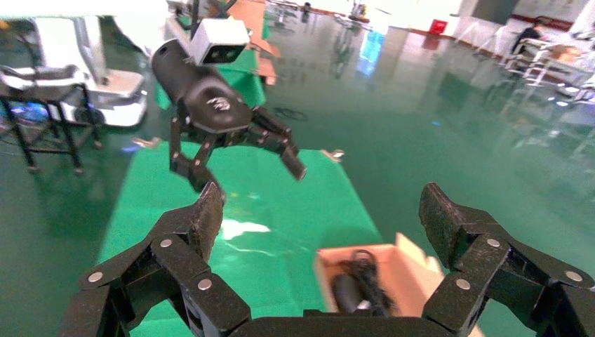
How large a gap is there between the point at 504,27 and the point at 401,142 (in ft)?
17.398

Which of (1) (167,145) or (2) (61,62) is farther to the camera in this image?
(2) (61,62)

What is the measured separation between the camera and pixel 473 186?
2126 mm

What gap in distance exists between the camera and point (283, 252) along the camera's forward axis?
625 millimetres

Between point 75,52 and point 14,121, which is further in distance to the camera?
point 75,52

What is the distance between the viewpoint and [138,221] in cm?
60.4

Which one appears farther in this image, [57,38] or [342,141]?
[342,141]

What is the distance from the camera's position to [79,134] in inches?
61.78

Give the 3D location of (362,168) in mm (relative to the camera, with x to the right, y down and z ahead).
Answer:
(419, -25, 2050)

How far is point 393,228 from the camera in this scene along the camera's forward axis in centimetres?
161.8

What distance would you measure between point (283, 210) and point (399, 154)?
176.6cm

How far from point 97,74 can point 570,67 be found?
6614 mm

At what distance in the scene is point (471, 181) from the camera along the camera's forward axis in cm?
218.4

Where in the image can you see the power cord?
(370, 277)

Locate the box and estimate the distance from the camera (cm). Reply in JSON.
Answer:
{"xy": [415, 270], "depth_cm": 60.9}

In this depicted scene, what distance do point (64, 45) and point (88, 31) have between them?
202mm

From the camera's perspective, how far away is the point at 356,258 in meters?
0.609

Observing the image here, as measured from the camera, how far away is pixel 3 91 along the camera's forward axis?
3.645 feet

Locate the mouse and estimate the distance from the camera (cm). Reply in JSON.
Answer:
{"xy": [344, 291], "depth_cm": 54.4}

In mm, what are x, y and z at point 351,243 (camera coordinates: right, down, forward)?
(117, 160, 688)
